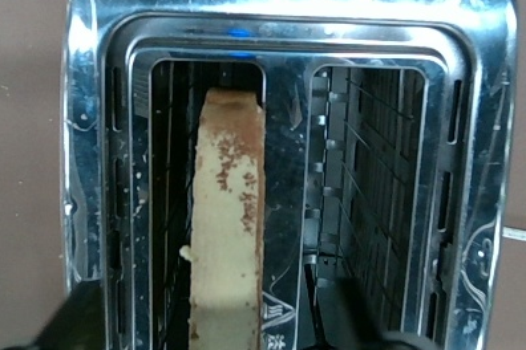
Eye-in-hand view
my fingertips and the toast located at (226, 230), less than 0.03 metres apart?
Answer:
nope
